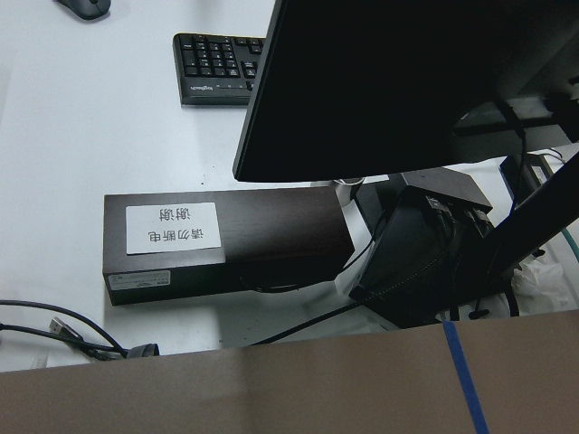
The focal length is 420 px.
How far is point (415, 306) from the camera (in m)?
0.414
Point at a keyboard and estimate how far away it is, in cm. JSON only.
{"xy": [218, 54], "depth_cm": 61.2}
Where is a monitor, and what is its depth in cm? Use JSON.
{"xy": [407, 82], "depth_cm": 28.7}
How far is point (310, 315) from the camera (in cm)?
42.0
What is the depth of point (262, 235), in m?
0.395
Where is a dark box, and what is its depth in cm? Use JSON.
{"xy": [227, 243], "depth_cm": 38.1}
